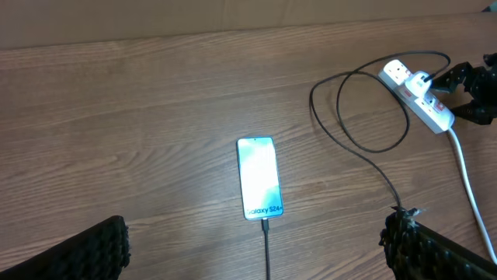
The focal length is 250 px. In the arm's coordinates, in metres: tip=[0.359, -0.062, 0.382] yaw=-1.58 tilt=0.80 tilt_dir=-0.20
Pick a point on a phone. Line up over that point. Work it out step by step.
Phone: pixel (258, 166)
Where the gripper would land: (208, 225)
Error right in the picture ≈ 0.091 m
Error up in the picture ≈ 0.111 m
Picture right, in the arm's axes = (cos(yaw), sin(yaw)) = (cos(-1.58), sin(-1.58)) = (-0.009, -1.000)
Picture up, in the arm's axes = (-sin(yaw), cos(yaw)) = (1.000, -0.009)
Move = error right × picture right + error up × picture up = 0.091 × (-0.009, -1.000) + 0.111 × (1.000, -0.009) = (0.110, -0.092) m
Goal = tip + move = (0.359, -0.062) + (0.110, -0.092) = (0.469, -0.154) m
Length of the move = √(0.110² + (-0.092)²) = 0.143 m
Lined up already (within 0.02 m)? 0.143 ≥ 0.02, so no
